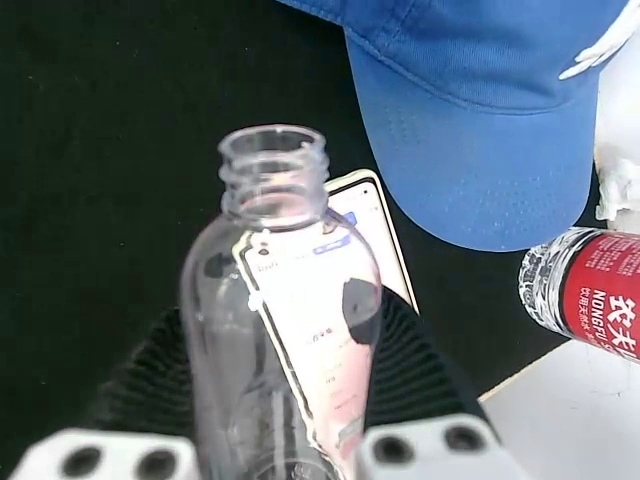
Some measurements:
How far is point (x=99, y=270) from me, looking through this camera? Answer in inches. Approximately 7.3 inches.
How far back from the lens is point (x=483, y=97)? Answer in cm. Somewhere near 18.2 centimetres.
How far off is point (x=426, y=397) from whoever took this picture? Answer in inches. About 3.6 inches.
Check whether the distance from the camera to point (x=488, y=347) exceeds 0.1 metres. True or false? True.
